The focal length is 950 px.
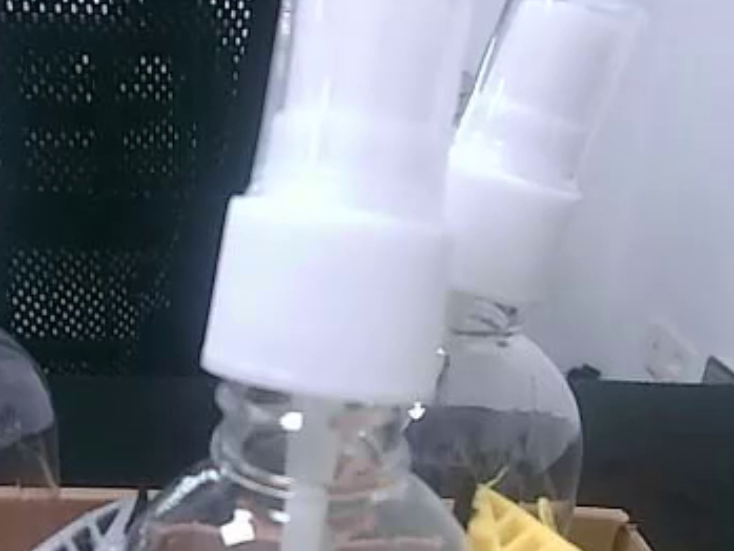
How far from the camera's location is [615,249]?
1.66 m

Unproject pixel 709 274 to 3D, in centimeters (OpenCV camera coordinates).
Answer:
(48.2, 0.1, 140.8)

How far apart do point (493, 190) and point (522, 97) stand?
12mm

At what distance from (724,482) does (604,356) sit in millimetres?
1372

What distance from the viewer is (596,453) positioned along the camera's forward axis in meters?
0.35

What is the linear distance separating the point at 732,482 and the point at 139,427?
0.21m

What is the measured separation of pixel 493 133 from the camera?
0.12m

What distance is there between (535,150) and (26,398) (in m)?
0.08

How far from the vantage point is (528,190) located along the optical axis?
120 mm

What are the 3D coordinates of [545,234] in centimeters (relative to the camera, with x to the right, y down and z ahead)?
(2.2, -0.5, 12.1)

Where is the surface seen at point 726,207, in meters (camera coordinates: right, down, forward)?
(0.490, -0.091, 1.375)

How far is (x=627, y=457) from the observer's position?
0.35m

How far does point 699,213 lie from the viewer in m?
1.44

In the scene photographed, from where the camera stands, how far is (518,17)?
0.12 m

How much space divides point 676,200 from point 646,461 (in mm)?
1210

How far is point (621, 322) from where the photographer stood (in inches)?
64.43

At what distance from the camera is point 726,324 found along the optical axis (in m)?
1.36
